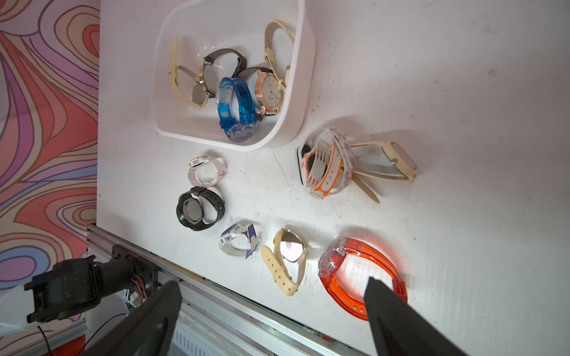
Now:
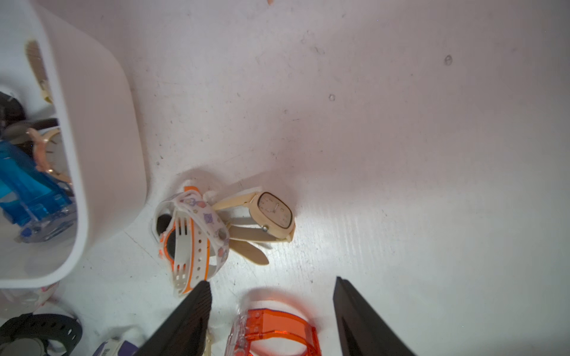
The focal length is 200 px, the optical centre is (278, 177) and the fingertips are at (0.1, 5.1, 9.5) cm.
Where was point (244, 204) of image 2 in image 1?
[379, 143]
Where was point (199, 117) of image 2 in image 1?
[356, 80]
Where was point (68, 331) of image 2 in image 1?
[220, 207]
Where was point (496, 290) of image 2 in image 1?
out of view
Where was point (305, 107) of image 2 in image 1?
[458, 79]
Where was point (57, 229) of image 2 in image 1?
[243, 137]
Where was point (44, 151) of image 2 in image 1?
[260, 85]
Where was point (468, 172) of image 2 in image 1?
out of view
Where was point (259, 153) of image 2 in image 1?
[398, 113]
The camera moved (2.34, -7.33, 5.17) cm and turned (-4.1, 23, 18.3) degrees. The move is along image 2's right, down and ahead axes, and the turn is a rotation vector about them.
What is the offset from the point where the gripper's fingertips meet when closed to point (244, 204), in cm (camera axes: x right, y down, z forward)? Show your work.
In image 1: (379, 143)
Lens distortion: small
With the camera's turn undone = (379, 143) rotated by (4.1, -23, -18.3) degrees = (277, 116)
Disparity in y = 116 - 204 = -88 px
Pixels from centre = 116 - 177 = -61 px
Depth = (focal length * move down - pixels from centre * move ahead) / disparity = (200 * (-7.33) - (-61) * 5.17) / (-88) = (-1466 - (-315.37)) / (-88) = -1150.63 / (-88) = 13.1 cm
Right of the camera = (x - centre x) * depth / focal length = (244 - 278) * 13.1 / 200 = -2.2 cm
Down from the camera = (y - centre y) * depth / focal length = (204 - 177) * 13.1 / 200 = 1.8 cm
Offset = (right, down, depth) - fingertips = (-2.2, 1.8, 13.1) - (0.1, 5.1, 9.5) = (-2.3, -3.3, 3.6) cm
If I closed now, would that point be between the fingertips? no
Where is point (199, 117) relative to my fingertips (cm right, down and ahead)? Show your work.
In image 1: (356, 80)
Lens distortion: small
With the camera's turn undone = (356, 80) rotated by (4.1, -23, -18.3) degrees = (239, 59)
Disparity in y = 59 - 117 = -58 px
Pixels from centre = 59 - 177 = -118 px
Depth = (focal length * move down - pixels from centre * move ahead) / disparity = (200 * (-7.33) - (-118) * 5.17) / (-58) = (-1466 - (-610.06)) / (-58) = -855.94 / (-58) = 14.8 cm
Right of the camera ≈ -5.8 cm
Down from the camera ≈ -4.2 cm
Offset = (right, down, depth) - fingertips = (-5.8, -4.2, 14.8) - (0.1, 5.1, 9.5) = (-5.9, -9.3, 5.3) cm
If I closed now, would that point be between the fingertips? no
